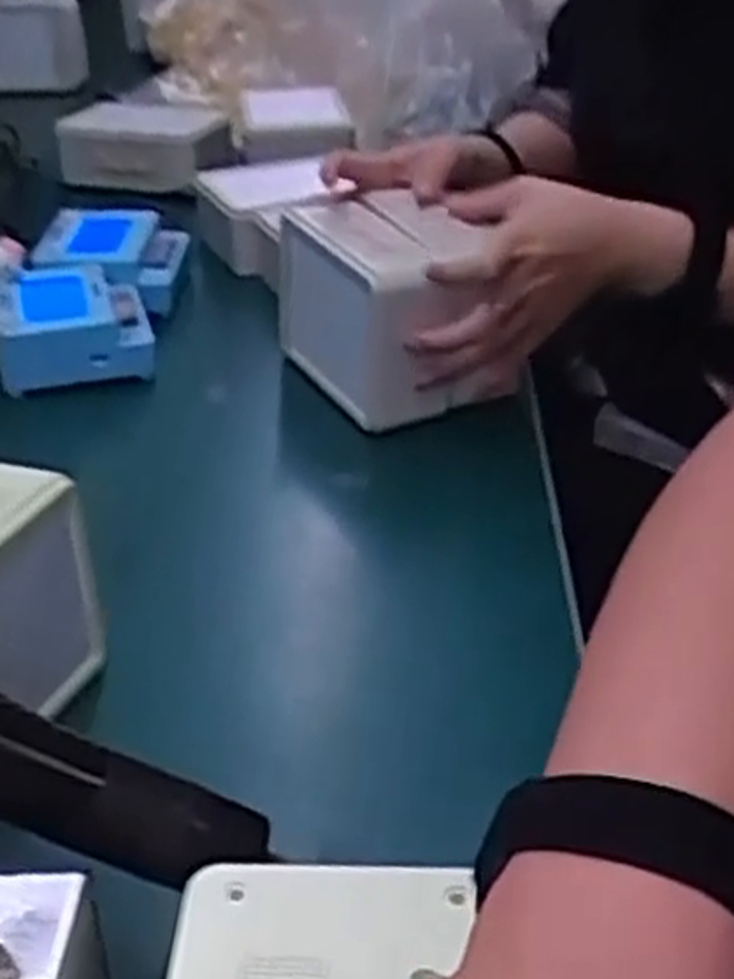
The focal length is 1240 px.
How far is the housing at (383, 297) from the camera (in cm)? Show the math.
Endpoints: (397, 189), (397, 428)
Real size ≈ 15.3 cm
Size in the image = 428 - 189 = 239 px
Depth = focal length · real size / size in the image = 1240 · 15.3 / 239 = 79.4 cm
